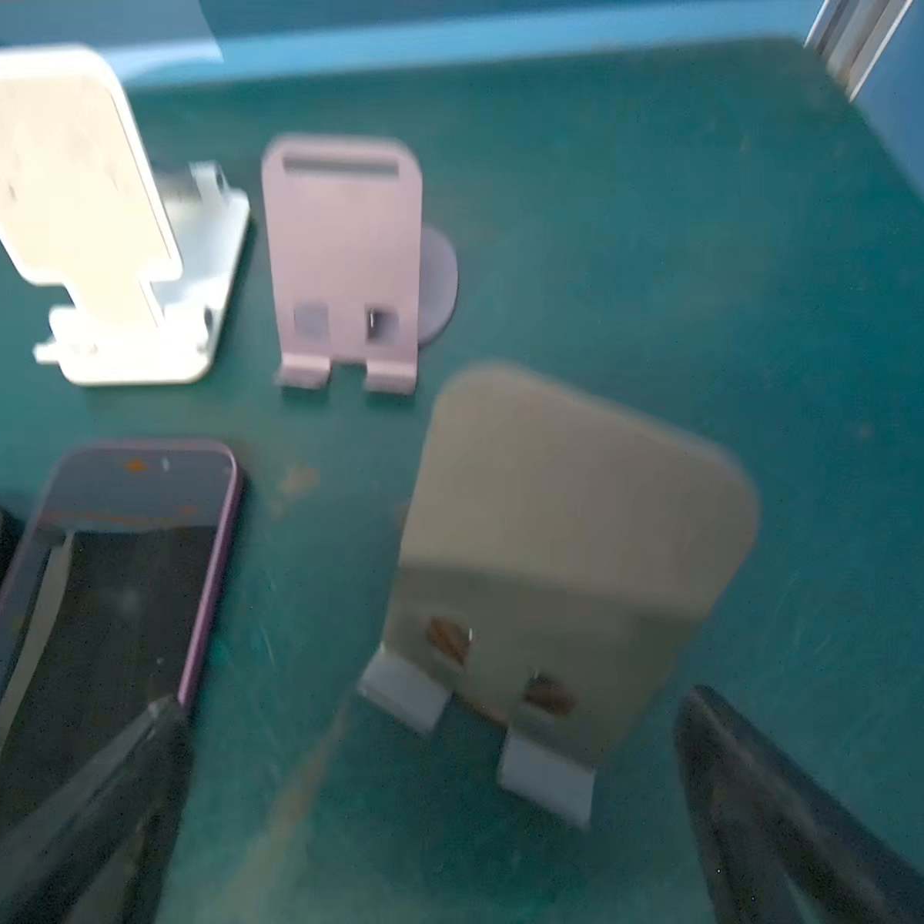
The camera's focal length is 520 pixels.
What is the projected distance from the fingertips to the white phone stand at (138, 242) along the approach direction?
0.140 meters

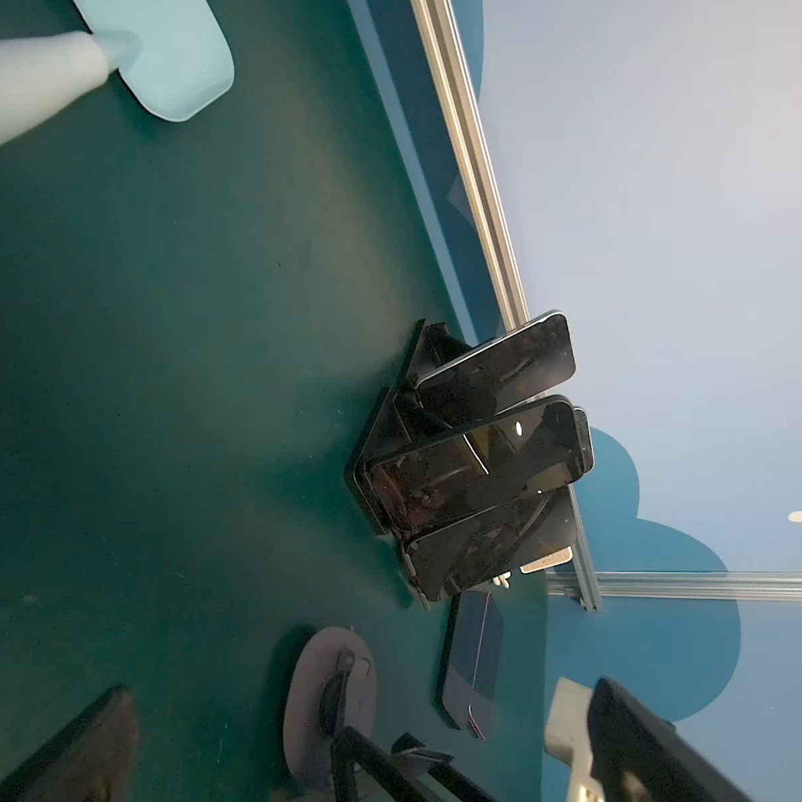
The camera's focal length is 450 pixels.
What is the projected distance from the fingertips to the phone at (521, 363) along the approach direction?
0.323 meters

